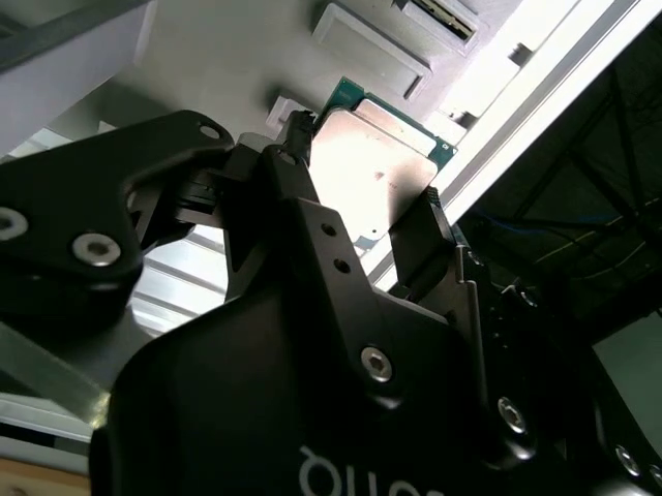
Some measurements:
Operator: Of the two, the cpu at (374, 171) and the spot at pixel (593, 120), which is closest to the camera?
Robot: cpu at (374, 171)
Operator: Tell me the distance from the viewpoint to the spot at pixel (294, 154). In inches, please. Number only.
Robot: 4.6
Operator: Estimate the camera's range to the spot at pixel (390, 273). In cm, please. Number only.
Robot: 30.2
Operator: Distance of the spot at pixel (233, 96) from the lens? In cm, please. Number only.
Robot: 21.2
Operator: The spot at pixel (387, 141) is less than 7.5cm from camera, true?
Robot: No
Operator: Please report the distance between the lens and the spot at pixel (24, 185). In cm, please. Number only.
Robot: 6.6
